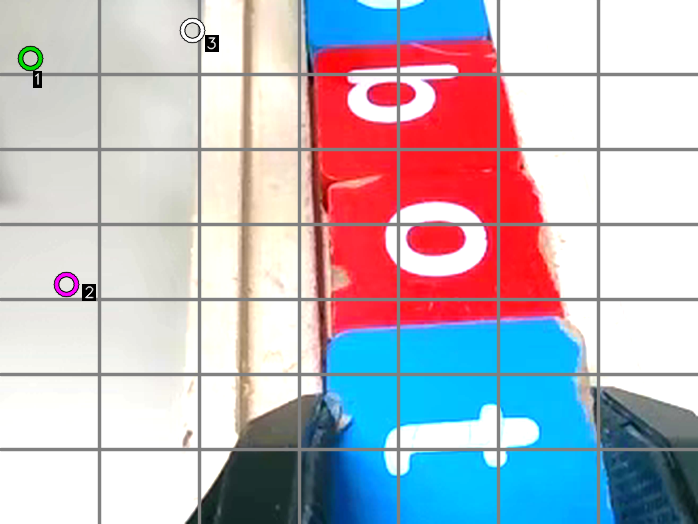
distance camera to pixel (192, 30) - 16.6 cm
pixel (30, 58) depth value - 16.4 cm
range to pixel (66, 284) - 13.1 cm
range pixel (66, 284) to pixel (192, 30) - 6.1 cm
